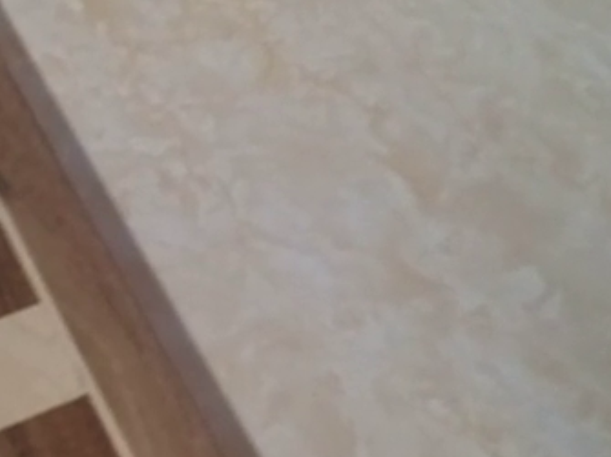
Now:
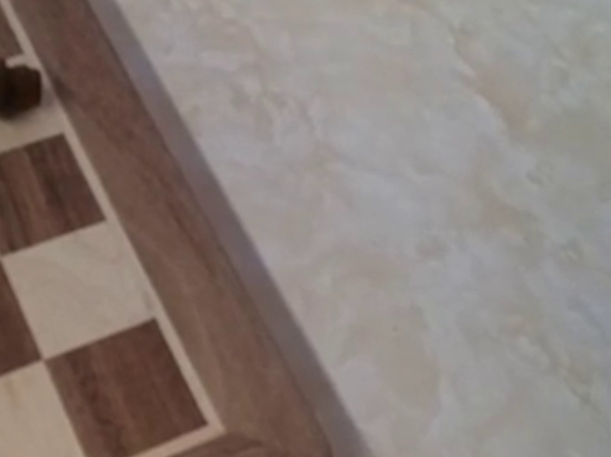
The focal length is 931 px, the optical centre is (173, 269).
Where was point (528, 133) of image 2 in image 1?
[438, 206]
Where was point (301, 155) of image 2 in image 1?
[225, 234]
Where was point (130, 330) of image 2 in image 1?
[65, 406]
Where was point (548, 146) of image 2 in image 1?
[457, 218]
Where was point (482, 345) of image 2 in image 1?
[396, 408]
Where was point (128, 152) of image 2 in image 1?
[61, 237]
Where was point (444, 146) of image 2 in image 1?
[359, 221]
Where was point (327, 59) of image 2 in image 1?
[248, 141]
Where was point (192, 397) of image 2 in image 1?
out of view
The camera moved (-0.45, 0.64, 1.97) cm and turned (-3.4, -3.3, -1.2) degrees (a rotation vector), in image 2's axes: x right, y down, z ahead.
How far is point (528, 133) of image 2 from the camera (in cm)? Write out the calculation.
Match in image 1: (438, 206)
Lens distortion: too large to triangulate
Depth ≈ 30.5 cm
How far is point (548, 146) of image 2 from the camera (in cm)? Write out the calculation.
Match in image 1: (457, 218)
Lens distortion: too large to triangulate
Depth ≈ 30.3 cm
